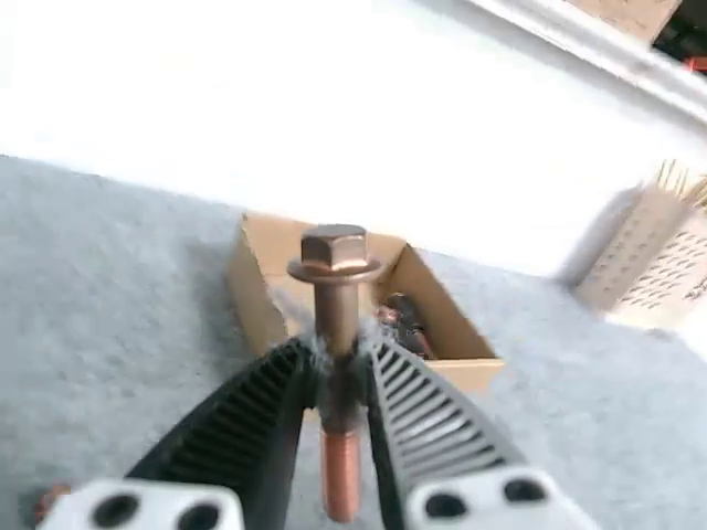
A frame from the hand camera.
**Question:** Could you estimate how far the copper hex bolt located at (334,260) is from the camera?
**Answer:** Relative to the camera, the copper hex bolt located at (334,260) sits at a depth of 107 mm.

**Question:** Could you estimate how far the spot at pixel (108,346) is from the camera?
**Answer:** Relative to the camera, the spot at pixel (108,346) sits at a depth of 284 mm.

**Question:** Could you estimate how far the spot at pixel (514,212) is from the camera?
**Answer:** Relative to the camera, the spot at pixel (514,212) sits at a depth of 574 mm.

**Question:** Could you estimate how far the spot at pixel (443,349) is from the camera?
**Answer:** Relative to the camera, the spot at pixel (443,349) sits at a depth of 386 mm.

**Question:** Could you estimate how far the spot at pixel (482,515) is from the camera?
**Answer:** Relative to the camera, the spot at pixel (482,515) sits at a depth of 69 mm.

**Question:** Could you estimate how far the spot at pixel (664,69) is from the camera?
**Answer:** Relative to the camera, the spot at pixel (664,69) sits at a depth of 481 mm.

